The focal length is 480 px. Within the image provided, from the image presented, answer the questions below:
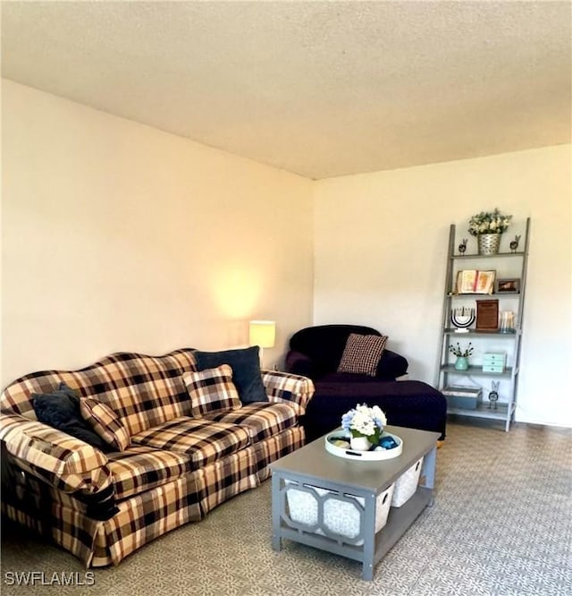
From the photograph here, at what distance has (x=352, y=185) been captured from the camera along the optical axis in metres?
5.30

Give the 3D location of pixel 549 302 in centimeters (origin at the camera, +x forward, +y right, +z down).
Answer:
(440, 240, 4)

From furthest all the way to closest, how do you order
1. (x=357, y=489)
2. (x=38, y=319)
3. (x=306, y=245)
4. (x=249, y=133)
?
(x=306, y=245)
(x=249, y=133)
(x=38, y=319)
(x=357, y=489)

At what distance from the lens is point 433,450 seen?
9.52 feet

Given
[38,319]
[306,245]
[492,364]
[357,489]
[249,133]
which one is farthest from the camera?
[306,245]

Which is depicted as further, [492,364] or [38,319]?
[492,364]

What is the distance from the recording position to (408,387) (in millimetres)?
3852

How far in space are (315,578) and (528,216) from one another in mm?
3711

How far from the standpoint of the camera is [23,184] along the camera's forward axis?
2799mm

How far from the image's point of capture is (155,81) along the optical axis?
2.76 m

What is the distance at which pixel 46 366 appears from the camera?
294 cm

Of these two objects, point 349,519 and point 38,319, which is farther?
point 38,319

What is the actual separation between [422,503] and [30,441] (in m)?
2.10

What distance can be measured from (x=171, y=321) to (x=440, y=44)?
2.60 metres

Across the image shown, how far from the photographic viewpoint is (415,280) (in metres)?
5.02

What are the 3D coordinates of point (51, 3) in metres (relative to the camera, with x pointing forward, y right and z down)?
(1.96, -0.96, -1.20)

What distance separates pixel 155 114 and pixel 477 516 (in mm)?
3234

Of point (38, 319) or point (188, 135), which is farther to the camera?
point (188, 135)

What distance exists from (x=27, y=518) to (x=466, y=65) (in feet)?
11.0

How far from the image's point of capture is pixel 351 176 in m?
5.29

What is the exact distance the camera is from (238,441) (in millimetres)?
2965

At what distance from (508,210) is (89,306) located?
376cm

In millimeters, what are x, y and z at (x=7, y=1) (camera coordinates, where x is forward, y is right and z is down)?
(1945, -1123, -1195)
